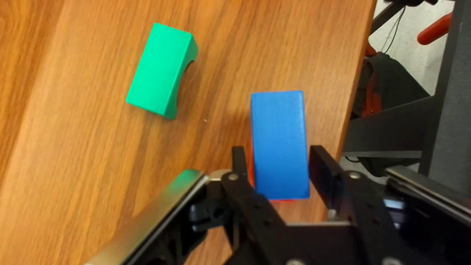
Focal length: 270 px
### Which edge of the photo, left or right, is the smooth green arch-shaped block seen at (162, 70) nearer to?
left

### After turning the picture upside down, would the smooth green arch-shaped block seen at (162, 70) end up nearer the bottom edge than the solid-blue rectangular block seen at (280, 145)?
yes

### If you numbered the smooth green arch-shaped block seen at (162, 70) and the solid-blue rectangular block seen at (280, 145) from left to right, which would get number 1: the smooth green arch-shaped block seen at (162, 70) or the solid-blue rectangular block seen at (280, 145)?
the smooth green arch-shaped block

